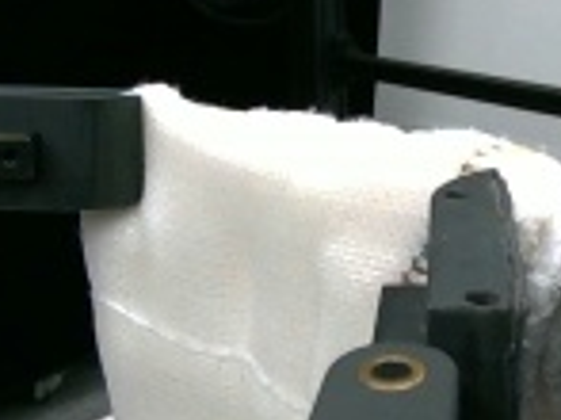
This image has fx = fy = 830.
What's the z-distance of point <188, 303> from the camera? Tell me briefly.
The camera's distance to point <188, 303> comes out to 182 millimeters.
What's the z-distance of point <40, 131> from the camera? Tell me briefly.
The camera's distance to point <40, 131> comes out to 179 millimeters.
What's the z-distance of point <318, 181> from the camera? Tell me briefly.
The camera's distance to point <318, 181> comes out to 139 millimeters.
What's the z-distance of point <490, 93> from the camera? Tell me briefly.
The camera's distance to point <490, 93> comes out to 1302 millimeters.
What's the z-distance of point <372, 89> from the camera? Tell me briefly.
The camera's distance to point <372, 89> comes out to 1691 millimeters.
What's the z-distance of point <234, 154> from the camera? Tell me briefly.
The camera's distance to point <234, 154> comes out to 166 millimeters.
